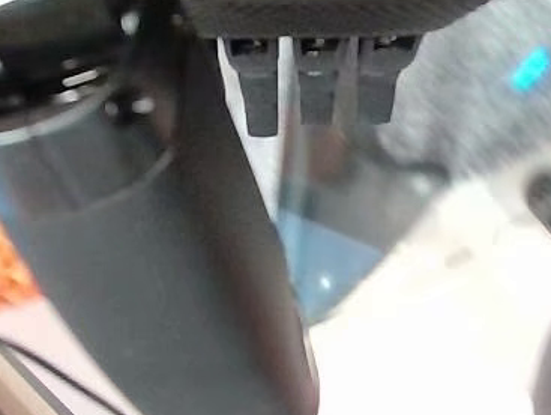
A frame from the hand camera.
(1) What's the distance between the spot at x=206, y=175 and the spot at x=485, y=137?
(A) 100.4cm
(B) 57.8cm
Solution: B
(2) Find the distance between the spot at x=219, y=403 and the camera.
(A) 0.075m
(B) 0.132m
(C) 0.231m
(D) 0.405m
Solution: A
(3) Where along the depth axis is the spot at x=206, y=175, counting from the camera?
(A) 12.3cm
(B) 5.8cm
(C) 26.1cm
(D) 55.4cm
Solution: B
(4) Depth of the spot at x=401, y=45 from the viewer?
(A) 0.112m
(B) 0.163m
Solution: A
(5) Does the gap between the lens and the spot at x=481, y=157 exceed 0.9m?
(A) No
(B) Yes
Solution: A
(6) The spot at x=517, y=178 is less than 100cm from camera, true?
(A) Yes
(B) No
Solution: A
